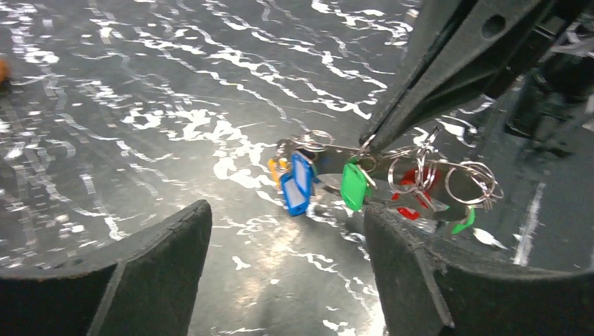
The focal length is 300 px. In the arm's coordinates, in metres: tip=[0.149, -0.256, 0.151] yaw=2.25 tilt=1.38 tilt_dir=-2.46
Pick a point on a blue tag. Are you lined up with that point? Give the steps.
Blue tag: pixel (302, 164)
Spot straight below the gripper: (289, 265)
Offset right in the image ≈ 0.009 m
Offset up in the image ≈ 0.045 m
Image right, in the arm's axes = (cos(yaw), sin(yaw)) = (cos(2.25), sin(2.25)) = (-0.628, 0.778)
Image up, in the arm's axes = (-sin(yaw), cos(yaw)) = (-0.778, -0.628)
Move = offset right × image right + offset up × image up = 0.009 × (-0.628, 0.778) + 0.045 × (-0.778, -0.628) = (-0.041, -0.021) m
Goal = tip + move = (0.149, -0.256) + (-0.041, -0.021) = (0.108, -0.277) m
Distance to move = √((-0.041)² + (-0.021)²) = 0.046 m
Lined up (within 0.02 m)? 0.046 ≥ 0.02, so no
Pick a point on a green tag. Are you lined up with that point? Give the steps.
Green tag: pixel (353, 185)
Spot straight below the gripper: (289, 265)
Offset right in the image ≈ 0.041 m
Offset up in the image ≈ 0.026 m
Image right, in the arm's axes = (cos(yaw), sin(yaw)) = (cos(2.25), sin(2.25)) = (-0.628, 0.778)
Image up, in the arm's axes = (-sin(yaw), cos(yaw)) = (-0.778, -0.628)
Move = offset right × image right + offset up × image up = 0.041 × (-0.628, 0.778) + 0.026 × (-0.778, -0.628) = (-0.046, 0.016) m
Goal = tip + move = (0.149, -0.256) + (-0.046, 0.016) = (0.103, -0.240) m
Distance to move = √((-0.046)² + 0.016²) = 0.049 m
Lined up (within 0.02 m)? 0.049 ≥ 0.02, so no
